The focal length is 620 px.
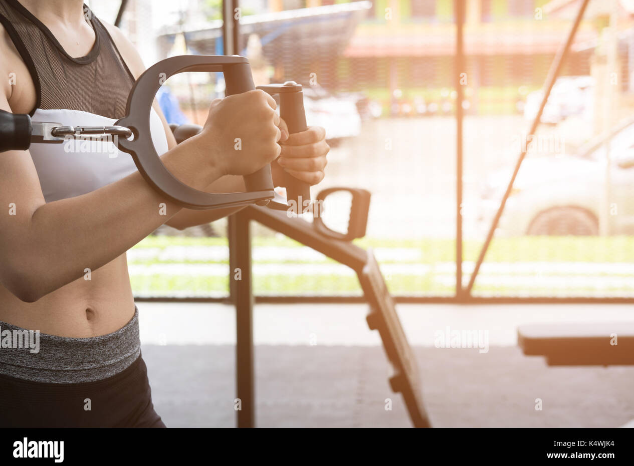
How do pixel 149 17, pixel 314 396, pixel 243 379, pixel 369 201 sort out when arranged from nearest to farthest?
pixel 369 201, pixel 243 379, pixel 314 396, pixel 149 17

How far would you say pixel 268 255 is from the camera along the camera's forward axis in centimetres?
399

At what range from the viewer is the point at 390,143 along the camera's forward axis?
12.1 ft

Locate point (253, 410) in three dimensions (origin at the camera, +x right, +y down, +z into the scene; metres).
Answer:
(-0.17, 0.48, 1.69)

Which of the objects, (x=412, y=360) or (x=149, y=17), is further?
(x=149, y=17)

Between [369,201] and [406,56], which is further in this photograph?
[406,56]

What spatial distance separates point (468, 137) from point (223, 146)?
3280 millimetres

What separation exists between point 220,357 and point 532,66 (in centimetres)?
238

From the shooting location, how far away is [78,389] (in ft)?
2.50

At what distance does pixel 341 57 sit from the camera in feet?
11.9

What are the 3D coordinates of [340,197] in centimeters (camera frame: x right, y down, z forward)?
(15, -23, 399)

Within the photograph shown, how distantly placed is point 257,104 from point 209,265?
348 centimetres

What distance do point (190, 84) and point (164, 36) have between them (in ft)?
1.01

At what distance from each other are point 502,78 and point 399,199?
3.04 feet

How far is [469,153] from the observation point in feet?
12.1

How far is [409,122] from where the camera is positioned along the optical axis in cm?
369

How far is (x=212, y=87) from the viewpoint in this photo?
144 inches

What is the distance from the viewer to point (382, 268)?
394cm

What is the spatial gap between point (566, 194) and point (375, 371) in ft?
5.74

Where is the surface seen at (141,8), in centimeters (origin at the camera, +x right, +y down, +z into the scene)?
(-99, -127, 349)

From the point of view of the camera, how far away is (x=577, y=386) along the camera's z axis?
2647mm

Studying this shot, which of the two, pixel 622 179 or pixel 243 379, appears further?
pixel 622 179

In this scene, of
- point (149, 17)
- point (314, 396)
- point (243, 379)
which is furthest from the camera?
point (149, 17)
